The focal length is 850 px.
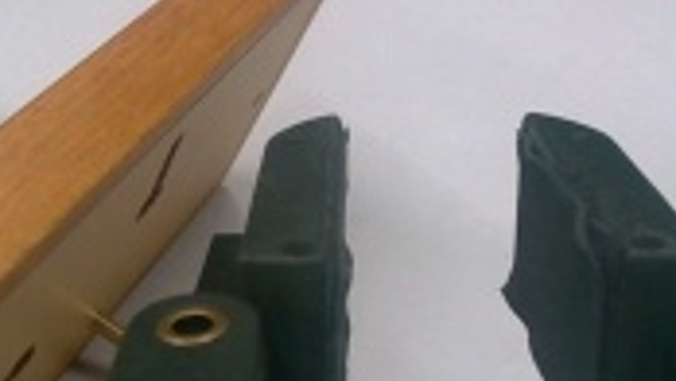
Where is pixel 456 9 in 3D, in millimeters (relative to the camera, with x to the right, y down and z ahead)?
(59, -90, 413)

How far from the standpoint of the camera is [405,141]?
13.03 inches

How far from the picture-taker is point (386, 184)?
312 mm

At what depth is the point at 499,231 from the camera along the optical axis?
0.967 ft

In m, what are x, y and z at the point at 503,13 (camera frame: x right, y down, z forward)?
(0.082, -0.088, 0.412)

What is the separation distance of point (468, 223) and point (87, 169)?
0.20 meters

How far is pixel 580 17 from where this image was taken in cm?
41.0

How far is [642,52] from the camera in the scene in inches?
15.31

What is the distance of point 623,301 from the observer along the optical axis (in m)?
0.07

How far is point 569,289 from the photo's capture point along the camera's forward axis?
8.2cm

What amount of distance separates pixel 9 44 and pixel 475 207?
22.0 centimetres

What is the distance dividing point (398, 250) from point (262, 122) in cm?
8.5

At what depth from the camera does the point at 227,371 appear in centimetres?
6.5

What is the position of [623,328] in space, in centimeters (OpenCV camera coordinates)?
(2.5, 1.2, 7.4)

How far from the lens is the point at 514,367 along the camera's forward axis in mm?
252
